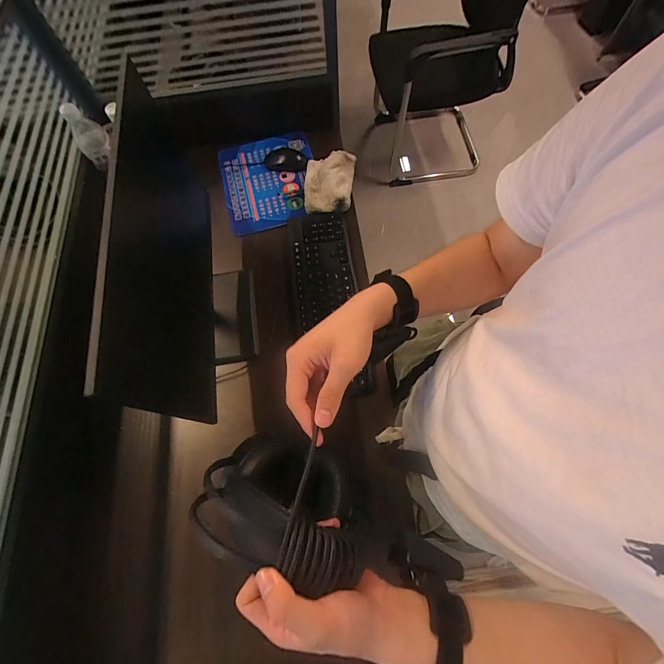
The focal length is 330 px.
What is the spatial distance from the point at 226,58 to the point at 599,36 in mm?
2378

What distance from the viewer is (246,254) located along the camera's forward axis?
2.606 feet

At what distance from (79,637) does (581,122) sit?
0.881m

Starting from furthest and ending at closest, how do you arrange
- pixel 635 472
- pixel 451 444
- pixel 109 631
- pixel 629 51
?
pixel 629 51, pixel 109 631, pixel 451 444, pixel 635 472

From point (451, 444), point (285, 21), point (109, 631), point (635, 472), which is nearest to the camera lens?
point (635, 472)

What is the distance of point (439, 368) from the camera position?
1.339ft

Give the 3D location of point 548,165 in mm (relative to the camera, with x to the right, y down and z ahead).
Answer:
(180, -139, 276)

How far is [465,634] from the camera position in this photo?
0.926 ft

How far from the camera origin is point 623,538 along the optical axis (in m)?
0.173

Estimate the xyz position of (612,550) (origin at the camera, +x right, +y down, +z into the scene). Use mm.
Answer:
(153, 119, 180)

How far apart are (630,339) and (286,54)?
89.5cm

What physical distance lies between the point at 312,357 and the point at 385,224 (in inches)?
61.40

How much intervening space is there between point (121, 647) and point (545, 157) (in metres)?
0.871

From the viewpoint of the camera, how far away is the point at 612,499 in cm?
18.1

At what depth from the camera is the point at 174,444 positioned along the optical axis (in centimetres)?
61.8

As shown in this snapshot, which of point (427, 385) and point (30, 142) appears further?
point (30, 142)

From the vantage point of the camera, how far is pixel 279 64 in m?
0.765

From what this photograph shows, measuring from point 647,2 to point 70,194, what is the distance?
218.3 cm

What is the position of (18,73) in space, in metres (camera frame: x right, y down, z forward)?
(-0.623, -0.514, 0.658)

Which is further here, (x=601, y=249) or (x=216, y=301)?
(x=216, y=301)

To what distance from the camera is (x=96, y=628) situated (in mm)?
519

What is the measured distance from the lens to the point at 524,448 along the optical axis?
0.814ft

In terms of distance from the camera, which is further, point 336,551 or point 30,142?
point 30,142
